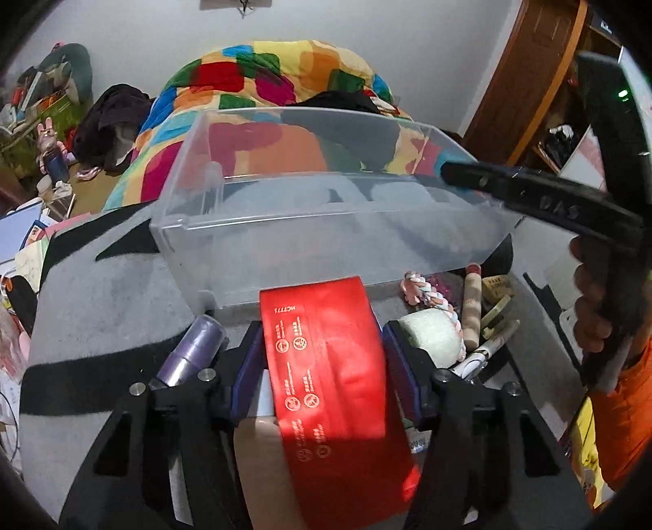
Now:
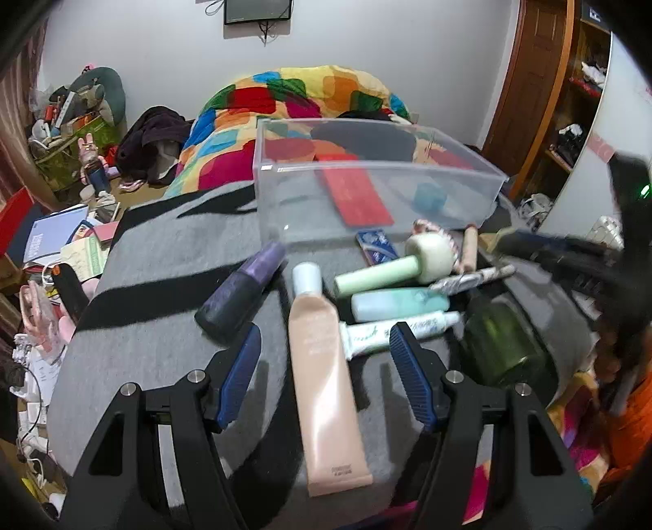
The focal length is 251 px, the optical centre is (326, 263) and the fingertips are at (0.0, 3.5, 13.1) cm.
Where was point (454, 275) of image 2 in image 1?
[457, 365]
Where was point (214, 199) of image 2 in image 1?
[139, 229]
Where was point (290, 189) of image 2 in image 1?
[217, 242]
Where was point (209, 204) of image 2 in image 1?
[131, 238]
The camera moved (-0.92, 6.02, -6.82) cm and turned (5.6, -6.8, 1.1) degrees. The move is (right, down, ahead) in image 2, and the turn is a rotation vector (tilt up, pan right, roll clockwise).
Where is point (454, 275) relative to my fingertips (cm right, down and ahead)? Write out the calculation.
Same point in image 1: (457, 365)
Lens distortion: too large to triangulate
Depth by eye: about 17.9 cm
Right of the camera: about 10.1 cm
Down from the camera: about 1.0 cm
From the fingertips = (right, down, depth) - fingertips = (10.1, 1.0, 17.9) - (0.0, 3.5, 13.1) = (10.1, -2.5, 4.8) cm
Between the fingers? no
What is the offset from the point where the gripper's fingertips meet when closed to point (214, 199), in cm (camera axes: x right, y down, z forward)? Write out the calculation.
Same point in image 1: (139, 229)
Lens distortion: large, but it has little effect on this depth
With the camera's turn undone = (139, 229) rotated by (-5.6, 6.8, -1.1) degrees = (183, 258)
Shift in y = 258 - 199 = 59 px
Pixels from centre = 258 - 263 = -5 px
Depth = (focal length * move down - pixels from centre * move ahead) / shift = (251 * 6.02 - (-5) * (-6.82)) / 59 = (1511.02 - 34.1) / 59 = 1476.92 / 59 = 25.0 cm
Right of the camera: about -12.3 cm
Down from the camera: about -7.0 cm
From the fingertips = (right, down, depth) - fingertips = (-12.3, -7.0, 25.0) - (0.0, 3.5, 13.1) = (-12.3, -10.5, 11.9) cm
Between the fingers? no
